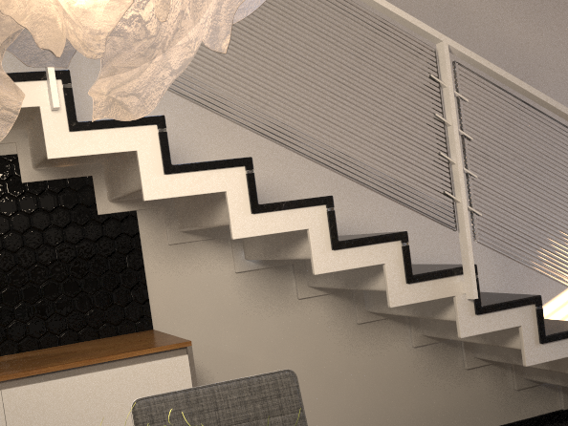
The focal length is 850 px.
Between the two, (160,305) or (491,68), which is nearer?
(491,68)

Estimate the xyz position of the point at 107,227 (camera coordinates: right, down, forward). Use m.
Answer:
(-0.77, 0.07, 3.68)

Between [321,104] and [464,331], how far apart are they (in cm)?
106

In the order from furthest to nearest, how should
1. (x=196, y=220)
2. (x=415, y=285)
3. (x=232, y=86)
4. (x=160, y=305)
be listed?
1. (x=160, y=305)
2. (x=196, y=220)
3. (x=415, y=285)
4. (x=232, y=86)

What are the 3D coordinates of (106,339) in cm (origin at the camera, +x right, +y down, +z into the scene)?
(-76, 54, 358)

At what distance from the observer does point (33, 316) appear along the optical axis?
354 cm

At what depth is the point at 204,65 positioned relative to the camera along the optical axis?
291cm

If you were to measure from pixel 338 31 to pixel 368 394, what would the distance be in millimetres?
1877

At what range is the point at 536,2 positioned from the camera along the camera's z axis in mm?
4648

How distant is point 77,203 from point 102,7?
2.47 meters

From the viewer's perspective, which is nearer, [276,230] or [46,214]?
[276,230]

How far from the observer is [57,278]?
358 centimetres

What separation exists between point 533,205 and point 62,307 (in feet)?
6.55

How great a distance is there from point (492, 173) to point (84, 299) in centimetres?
178

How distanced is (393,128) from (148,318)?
138 centimetres

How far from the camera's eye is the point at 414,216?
4.29 m

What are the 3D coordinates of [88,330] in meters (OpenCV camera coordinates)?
(-0.84, 0.51, 3.62)

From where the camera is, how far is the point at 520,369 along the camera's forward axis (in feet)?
14.6

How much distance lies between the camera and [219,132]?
3.92 m

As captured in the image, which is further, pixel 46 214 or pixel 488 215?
pixel 46 214

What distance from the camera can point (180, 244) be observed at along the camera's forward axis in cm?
382

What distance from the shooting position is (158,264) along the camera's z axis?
377cm

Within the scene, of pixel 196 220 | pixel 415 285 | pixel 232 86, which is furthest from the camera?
pixel 196 220
